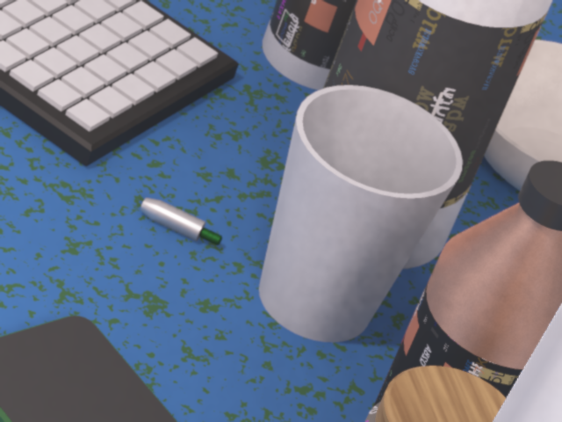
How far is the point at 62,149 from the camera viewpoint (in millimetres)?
1214

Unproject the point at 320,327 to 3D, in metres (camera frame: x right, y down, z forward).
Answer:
(0.019, 0.056, 1.155)

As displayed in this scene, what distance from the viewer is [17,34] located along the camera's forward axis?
4.107 feet

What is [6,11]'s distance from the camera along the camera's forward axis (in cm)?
126.6

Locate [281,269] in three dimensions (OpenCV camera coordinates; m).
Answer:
(0.000, 0.028, 1.147)

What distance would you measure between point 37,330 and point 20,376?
3.3 centimetres

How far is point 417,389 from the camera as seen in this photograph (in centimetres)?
95.7

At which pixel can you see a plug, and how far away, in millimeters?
(178,221), 1187 millimeters

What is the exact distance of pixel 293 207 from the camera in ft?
3.684

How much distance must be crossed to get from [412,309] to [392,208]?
0.117 m

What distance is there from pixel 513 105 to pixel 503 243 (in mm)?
352

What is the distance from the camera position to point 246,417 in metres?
1.107

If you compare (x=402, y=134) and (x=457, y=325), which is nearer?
(x=457, y=325)

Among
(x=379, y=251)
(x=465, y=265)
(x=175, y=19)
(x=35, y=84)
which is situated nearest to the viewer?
(x=465, y=265)

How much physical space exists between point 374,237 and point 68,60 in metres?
0.225

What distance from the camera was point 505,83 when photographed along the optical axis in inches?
45.79

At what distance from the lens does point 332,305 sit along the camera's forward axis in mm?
1144

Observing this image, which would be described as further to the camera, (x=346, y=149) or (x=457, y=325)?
(x=346, y=149)
